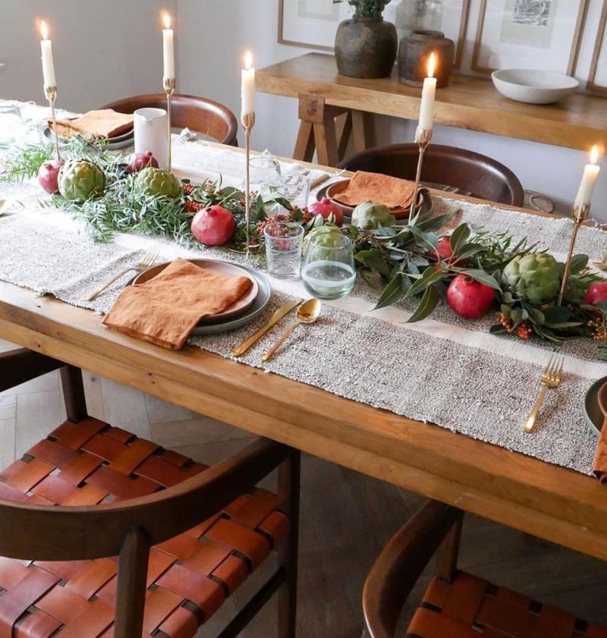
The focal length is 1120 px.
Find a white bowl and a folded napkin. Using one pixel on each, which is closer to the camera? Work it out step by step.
White bowl: pixel (533, 85), depth ≈ 423.8 cm
Folded napkin: pixel (173, 303), depth ≈ 221.9 cm
Comparison: 221.9 < 423.8
Closer to the camera: folded napkin
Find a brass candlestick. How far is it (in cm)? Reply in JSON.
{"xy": [248, 130], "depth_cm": 234.6}
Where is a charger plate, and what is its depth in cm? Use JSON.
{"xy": [235, 309], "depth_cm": 219.5}
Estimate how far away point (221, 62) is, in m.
5.138
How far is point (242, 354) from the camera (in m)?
2.124
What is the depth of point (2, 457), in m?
3.059
